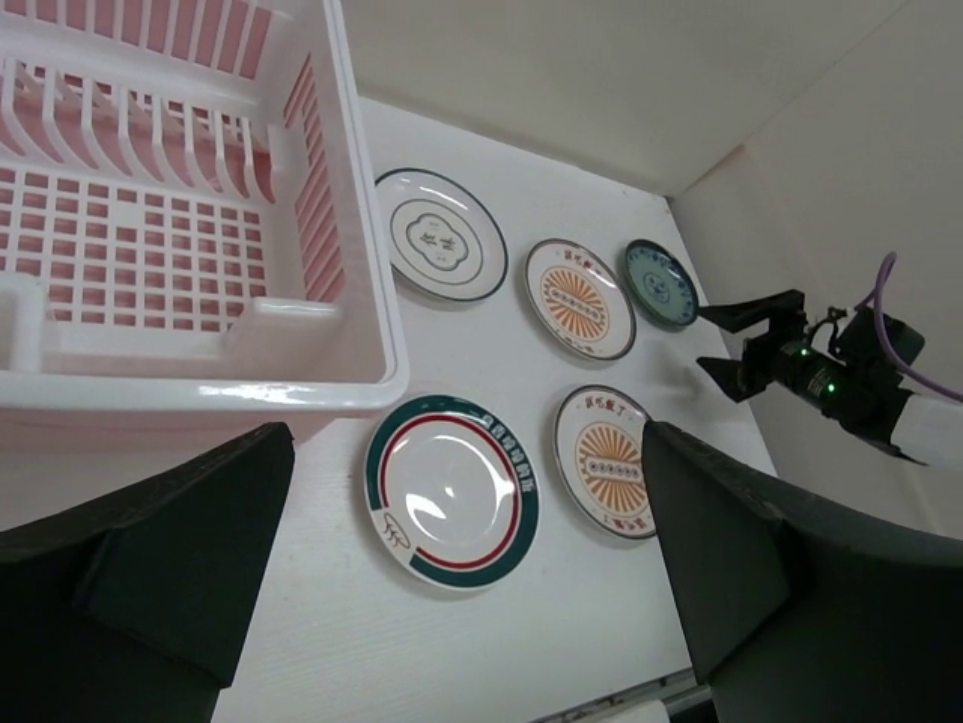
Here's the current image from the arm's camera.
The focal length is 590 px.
the plate near (449, 475) ahead of fingertips along the gripper's pointing direction	0.184 meters
lateral correction for the dish rack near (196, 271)	0.232 meters left
the plate near (449, 475) left/right of gripper	left
end effector to the dish rack axial	0.286 meters
